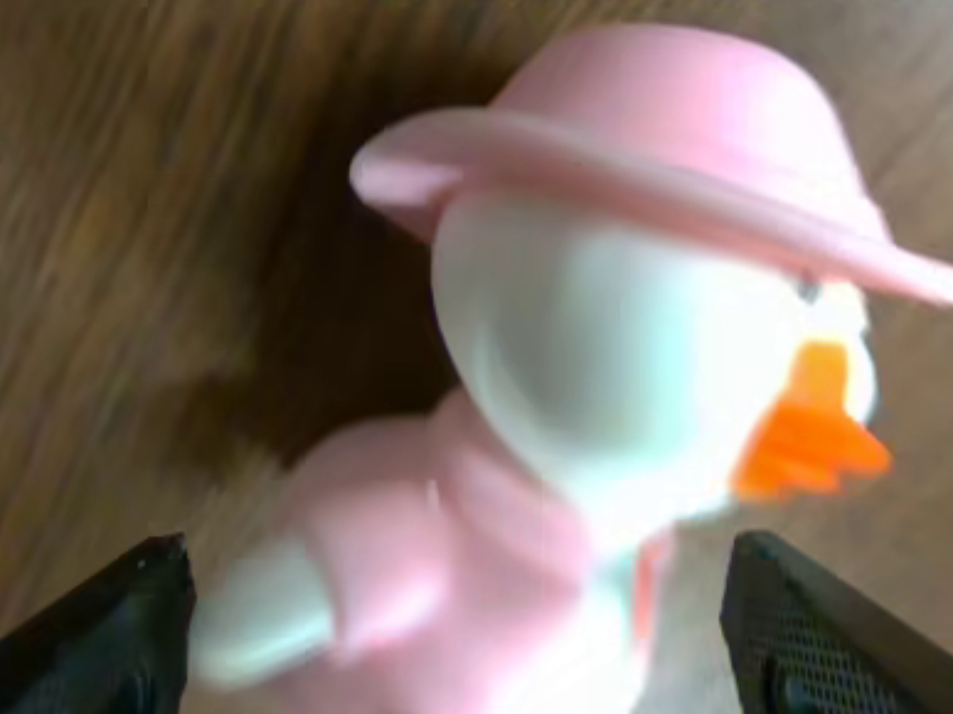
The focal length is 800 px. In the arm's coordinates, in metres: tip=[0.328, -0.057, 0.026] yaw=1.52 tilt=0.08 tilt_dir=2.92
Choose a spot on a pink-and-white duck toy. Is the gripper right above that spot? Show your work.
Pink-and-white duck toy: pixel (646, 217)
Spot straight below the gripper: (456, 577)
Offset right in the picture ≈ 0.017 m
Offset up in the picture ≈ 0.046 m
Picture right, in the arm's axes = (cos(yaw), sin(yaw)) = (cos(1.52), sin(1.52)) = (0.051, 0.999)
Picture up, in the arm's axes = (-sin(yaw), cos(yaw)) = (-0.999, 0.051)
Move = offset right * picture right + offset up * picture up = 0.017 * (0.051, 0.999) + 0.046 * (-0.999, 0.051) = (-0.045, 0.019) m
New position = tip + move = (0.328, -0.057) + (-0.045, 0.019) = (0.283, -0.038) m
Length of the move = sqrt((-0.045)^2 + 0.019^2) = 0.049 m
Lined up (within 0.02 m)? 0.049 >= 0.02, so no
